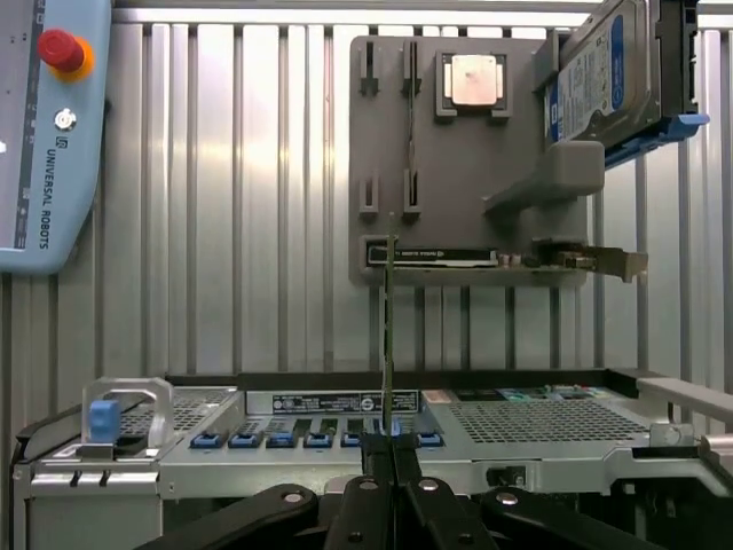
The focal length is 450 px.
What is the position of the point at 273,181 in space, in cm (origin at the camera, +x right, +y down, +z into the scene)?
(-8.0, -8.6, 39.2)

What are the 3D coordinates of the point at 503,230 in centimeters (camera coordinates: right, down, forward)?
(11.9, -4.3, 39.0)

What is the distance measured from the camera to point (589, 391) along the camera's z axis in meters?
0.363

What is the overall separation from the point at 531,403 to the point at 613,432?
0.070 m

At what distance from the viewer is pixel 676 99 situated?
0.244m

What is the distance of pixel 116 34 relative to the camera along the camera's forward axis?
39.1 cm

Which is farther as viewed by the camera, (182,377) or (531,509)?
(182,377)

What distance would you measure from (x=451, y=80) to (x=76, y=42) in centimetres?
29.8

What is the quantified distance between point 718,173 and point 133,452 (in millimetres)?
508

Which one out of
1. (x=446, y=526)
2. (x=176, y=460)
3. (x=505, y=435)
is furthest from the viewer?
(x=505, y=435)

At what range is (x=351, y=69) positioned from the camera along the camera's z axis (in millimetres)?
390

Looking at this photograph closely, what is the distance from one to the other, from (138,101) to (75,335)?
0.210 m

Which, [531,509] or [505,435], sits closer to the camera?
[531,509]

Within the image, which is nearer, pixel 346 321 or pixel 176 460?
pixel 176 460

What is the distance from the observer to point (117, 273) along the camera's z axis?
389mm

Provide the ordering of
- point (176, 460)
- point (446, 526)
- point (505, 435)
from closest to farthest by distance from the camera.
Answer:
point (446, 526) → point (176, 460) → point (505, 435)

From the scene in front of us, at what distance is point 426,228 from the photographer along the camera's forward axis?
1.268 feet

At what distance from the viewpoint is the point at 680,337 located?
0.399m

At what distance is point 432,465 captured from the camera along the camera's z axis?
0.224 meters

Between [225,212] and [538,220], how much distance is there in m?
0.273

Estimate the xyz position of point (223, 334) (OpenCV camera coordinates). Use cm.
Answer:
(-12.3, 4.6, 39.0)

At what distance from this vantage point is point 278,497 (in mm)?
98

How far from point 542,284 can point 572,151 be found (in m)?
0.166
